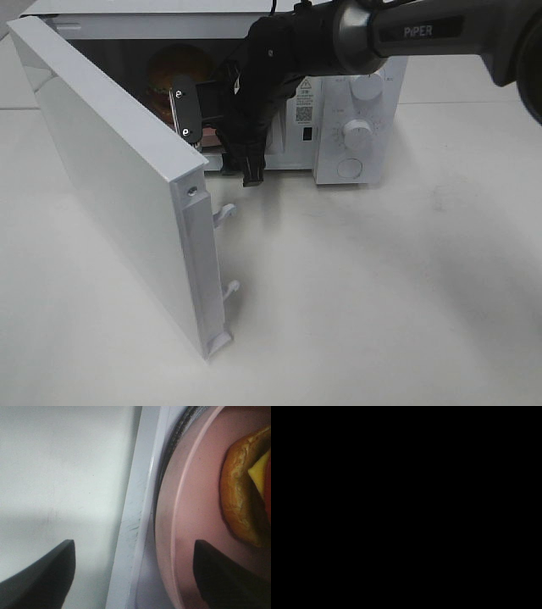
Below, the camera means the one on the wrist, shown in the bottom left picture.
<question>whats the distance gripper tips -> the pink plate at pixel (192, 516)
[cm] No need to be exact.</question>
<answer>roughly 7 cm</answer>
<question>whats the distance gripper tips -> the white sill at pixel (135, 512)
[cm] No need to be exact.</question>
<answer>roughly 5 cm</answer>
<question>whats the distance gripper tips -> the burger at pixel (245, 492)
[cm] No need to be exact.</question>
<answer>roughly 10 cm</answer>
